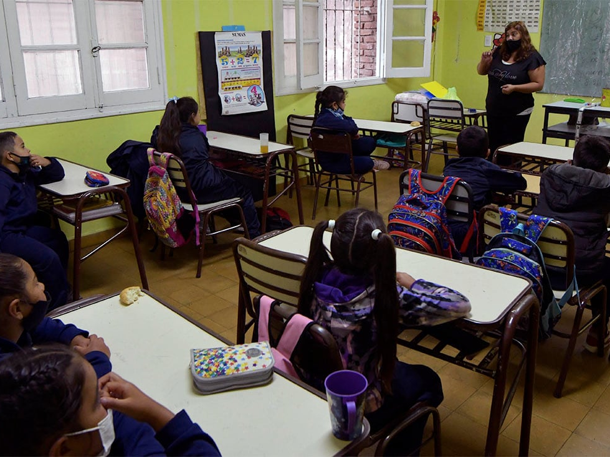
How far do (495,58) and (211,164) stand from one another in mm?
2700

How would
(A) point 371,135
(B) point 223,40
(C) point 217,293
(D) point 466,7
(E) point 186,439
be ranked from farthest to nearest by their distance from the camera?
1. (D) point 466,7
2. (A) point 371,135
3. (B) point 223,40
4. (C) point 217,293
5. (E) point 186,439

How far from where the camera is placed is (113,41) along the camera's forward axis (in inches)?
153

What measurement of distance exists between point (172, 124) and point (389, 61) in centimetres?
334

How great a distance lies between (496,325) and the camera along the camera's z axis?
5.16ft

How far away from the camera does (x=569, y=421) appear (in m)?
2.16

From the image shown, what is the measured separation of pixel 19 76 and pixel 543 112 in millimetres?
5348

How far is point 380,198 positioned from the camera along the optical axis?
505cm

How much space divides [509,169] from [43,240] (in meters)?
2.78

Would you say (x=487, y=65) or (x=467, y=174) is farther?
(x=487, y=65)

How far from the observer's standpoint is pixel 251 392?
1.25 meters

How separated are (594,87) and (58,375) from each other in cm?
648

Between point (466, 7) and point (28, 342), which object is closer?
point (28, 342)

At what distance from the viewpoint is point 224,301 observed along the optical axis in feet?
10.4

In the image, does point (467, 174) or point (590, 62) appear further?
point (590, 62)

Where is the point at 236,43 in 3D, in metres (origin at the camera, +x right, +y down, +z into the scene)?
(-0.55, -1.47, 4.54)

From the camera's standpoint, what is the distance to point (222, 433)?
1.13 metres

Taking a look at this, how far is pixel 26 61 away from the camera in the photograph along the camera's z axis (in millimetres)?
3518

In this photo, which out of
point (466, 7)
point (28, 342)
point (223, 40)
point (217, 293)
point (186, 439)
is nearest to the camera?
point (186, 439)

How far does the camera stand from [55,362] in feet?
2.69

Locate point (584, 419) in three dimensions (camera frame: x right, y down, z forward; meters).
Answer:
(1.05, 0.72, 2.17)

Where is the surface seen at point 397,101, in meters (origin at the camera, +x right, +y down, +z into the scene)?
(0.94, -1.30, 5.85)

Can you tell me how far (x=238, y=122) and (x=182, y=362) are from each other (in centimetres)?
354
